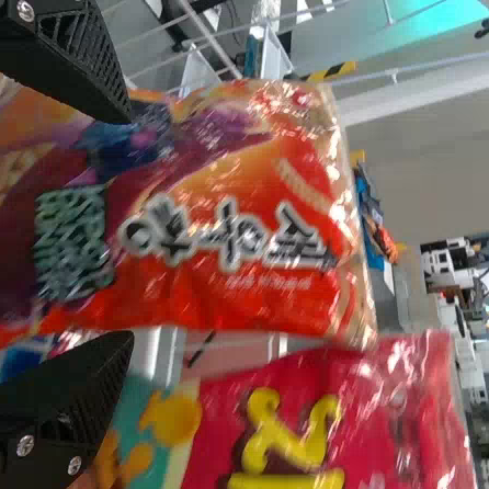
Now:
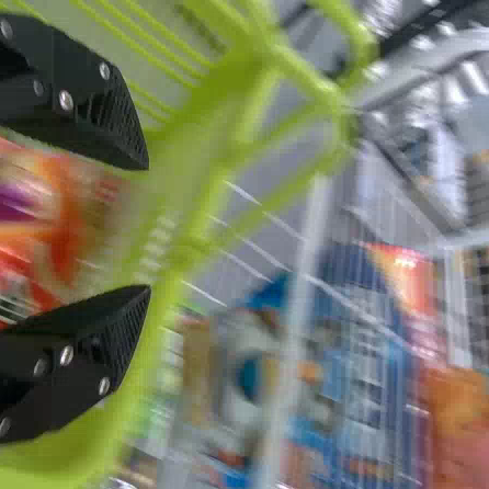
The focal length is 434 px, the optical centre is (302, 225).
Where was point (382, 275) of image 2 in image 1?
hidden
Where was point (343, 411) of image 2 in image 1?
out of view
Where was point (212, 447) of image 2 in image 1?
out of view
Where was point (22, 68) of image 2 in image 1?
on the gripper
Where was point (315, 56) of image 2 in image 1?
out of view
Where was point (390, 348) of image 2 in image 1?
hidden
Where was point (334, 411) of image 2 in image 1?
out of view
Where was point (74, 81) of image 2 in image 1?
on the gripper
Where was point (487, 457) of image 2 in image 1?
out of view
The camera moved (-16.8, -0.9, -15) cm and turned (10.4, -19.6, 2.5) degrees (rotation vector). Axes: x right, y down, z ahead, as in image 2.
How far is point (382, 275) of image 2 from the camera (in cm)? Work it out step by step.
Match in image 1: hidden, so can't triangulate
Estimated depth ≈ 46.7 cm
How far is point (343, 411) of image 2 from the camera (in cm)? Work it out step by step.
Match in image 1: out of view, so can't triangulate
Estimated depth ≈ 39.6 cm
